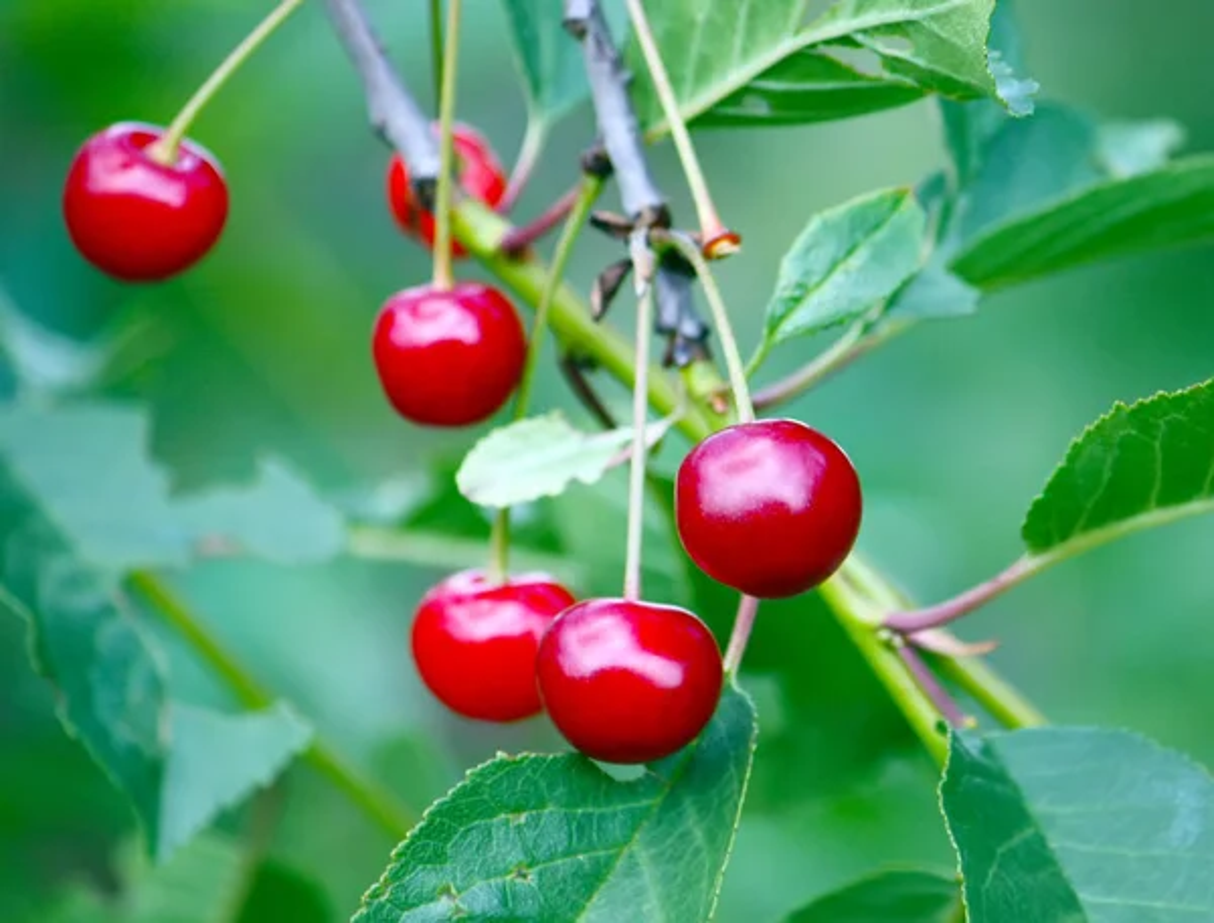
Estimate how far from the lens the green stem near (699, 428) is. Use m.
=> 0.277 m from the camera.
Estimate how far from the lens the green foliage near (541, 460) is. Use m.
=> 0.271 m from the camera.
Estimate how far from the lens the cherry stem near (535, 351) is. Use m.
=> 0.286 m from the camera.
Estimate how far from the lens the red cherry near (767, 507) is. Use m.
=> 0.242 m from the camera.
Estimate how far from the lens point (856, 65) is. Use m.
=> 0.279 m from the camera.
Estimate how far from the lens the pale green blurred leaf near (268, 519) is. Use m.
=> 0.391 m from the camera.
